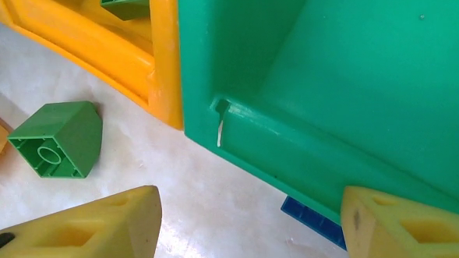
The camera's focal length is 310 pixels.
From the jaws, the green lego located at <59, 139> is off to the left as seen in the photo.
The way the green lego located at <59, 139> must go, vertically in the frame, to land at the yellow bin located at <101, 39> is up.
Direction to move the gripper sideways, away from the yellow bin located at <101, 39>: right.
